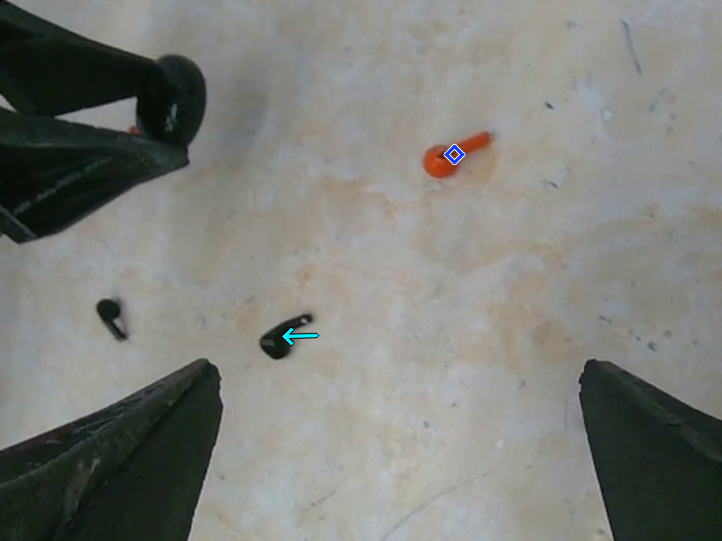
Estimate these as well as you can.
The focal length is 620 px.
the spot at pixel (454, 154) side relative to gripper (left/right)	right
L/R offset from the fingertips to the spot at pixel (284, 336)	left: 67 mm
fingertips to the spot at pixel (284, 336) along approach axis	109 mm
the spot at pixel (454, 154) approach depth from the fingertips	139 mm
